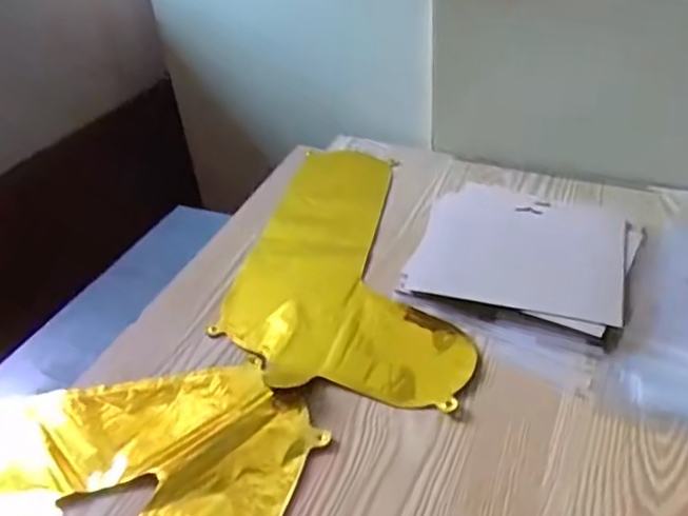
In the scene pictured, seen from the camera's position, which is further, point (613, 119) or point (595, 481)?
point (613, 119)

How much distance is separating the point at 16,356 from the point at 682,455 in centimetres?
60.4

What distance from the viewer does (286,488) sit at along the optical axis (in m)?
0.472

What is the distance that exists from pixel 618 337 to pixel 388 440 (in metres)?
0.223

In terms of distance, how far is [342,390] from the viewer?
0.543 m

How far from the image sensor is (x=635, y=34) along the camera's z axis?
68.9 centimetres

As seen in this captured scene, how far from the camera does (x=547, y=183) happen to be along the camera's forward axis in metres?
0.784

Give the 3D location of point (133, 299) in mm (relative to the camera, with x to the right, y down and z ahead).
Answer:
(-241, 48, 732)

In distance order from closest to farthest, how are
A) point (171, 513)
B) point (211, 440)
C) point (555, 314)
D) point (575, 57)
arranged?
point (171, 513) < point (211, 440) < point (555, 314) < point (575, 57)

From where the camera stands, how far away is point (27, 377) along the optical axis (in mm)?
629

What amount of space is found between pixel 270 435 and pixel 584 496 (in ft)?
0.781

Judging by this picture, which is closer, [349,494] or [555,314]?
[349,494]

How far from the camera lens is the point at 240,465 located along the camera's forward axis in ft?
1.606

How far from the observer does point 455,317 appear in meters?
0.604

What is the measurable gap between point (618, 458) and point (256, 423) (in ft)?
0.914

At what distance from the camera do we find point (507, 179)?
31.39 inches

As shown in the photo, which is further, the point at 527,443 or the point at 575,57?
the point at 575,57

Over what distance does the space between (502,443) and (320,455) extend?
0.457 ft

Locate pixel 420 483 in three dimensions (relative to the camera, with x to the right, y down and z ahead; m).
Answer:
(0.057, 0.167, 0.472)

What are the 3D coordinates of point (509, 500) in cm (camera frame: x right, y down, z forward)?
(11.8, 17.3, 45.5)

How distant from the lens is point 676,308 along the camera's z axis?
0.586 meters

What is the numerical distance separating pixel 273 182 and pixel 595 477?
1.682 ft

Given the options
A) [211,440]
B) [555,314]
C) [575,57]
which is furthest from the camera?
[575,57]
